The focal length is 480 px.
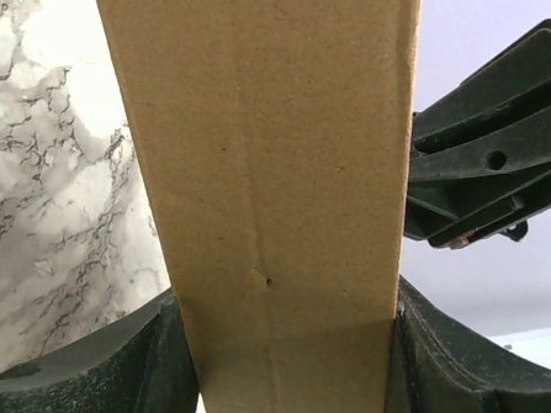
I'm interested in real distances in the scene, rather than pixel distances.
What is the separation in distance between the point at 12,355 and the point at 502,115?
0.725 feet

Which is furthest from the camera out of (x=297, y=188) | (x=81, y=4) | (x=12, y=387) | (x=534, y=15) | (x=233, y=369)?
(x=534, y=15)

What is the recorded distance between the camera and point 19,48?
249 mm

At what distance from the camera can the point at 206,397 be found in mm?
127

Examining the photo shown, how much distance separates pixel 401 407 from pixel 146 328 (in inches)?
2.28

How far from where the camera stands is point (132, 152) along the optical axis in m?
0.322

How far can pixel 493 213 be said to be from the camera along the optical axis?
0.221 metres

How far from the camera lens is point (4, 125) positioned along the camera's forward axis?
22.5 centimetres

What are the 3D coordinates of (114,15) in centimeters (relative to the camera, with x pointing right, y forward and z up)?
(-2.5, 7.8, 3.0)

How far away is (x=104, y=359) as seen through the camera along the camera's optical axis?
3.20 inches

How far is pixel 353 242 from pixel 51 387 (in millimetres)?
57

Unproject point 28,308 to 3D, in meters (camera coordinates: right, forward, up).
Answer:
(-0.103, 0.209, -0.043)

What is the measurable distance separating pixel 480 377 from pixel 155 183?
6.5 centimetres

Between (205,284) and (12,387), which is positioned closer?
(12,387)

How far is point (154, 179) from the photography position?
0.307 feet

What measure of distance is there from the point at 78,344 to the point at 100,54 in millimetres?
267

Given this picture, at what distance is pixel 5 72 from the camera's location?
0.773ft

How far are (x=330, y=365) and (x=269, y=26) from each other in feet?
0.255

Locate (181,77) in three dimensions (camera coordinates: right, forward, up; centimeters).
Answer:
(-1.5, 8.2, 2.1)

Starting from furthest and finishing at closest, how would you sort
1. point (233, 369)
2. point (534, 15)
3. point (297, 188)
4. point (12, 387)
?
point (534, 15), point (233, 369), point (297, 188), point (12, 387)

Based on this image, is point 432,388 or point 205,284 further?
point 205,284

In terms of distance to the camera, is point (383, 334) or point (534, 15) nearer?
point (383, 334)

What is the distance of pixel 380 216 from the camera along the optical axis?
0.092 meters
